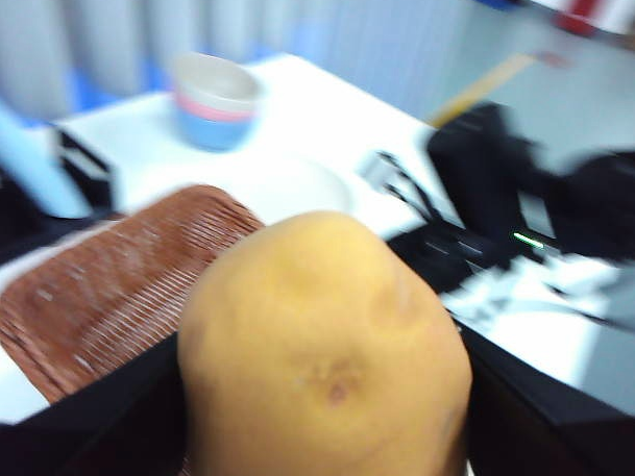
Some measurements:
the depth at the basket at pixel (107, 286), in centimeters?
46.2 cm
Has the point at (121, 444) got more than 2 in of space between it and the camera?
yep
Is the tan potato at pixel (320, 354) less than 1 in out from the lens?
nope
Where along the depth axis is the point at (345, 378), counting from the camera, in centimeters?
8.0 cm
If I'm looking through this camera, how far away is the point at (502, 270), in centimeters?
34.2 cm
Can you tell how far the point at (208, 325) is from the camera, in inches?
3.4 in
